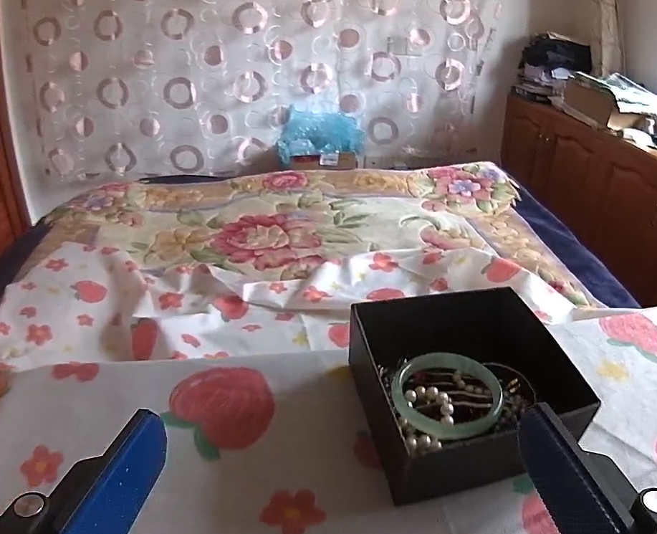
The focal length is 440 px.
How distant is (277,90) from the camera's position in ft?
6.29

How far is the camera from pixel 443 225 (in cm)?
116.6

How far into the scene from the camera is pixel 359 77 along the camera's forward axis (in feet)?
6.39

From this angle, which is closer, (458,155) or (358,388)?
(358,388)

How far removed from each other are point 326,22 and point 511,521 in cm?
201.9

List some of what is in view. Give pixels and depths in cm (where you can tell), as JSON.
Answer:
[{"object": "pearl string", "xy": [433, 408]}, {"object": "open black box", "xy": [487, 462], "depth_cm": 21.7}, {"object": "pale green bangle", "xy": [419, 369]}, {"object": "floral blanket", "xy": [286, 222], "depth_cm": 116.9}]

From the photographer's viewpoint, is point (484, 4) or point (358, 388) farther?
point (484, 4)

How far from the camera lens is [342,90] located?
1.97m

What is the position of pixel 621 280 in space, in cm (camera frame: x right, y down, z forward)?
(112.5, 4.1, 142.8)

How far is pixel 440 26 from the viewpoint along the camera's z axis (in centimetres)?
181.5

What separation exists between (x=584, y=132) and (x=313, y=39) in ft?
4.12

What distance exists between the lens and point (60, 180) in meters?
1.89

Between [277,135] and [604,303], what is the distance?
1.62 meters

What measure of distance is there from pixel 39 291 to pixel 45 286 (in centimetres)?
2.2

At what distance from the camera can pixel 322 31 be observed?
180.7 centimetres

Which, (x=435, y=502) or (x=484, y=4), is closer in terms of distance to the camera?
(x=435, y=502)

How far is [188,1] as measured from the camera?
1.61 metres

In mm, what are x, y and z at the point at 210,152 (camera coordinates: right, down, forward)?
(-557, -545, 1994)
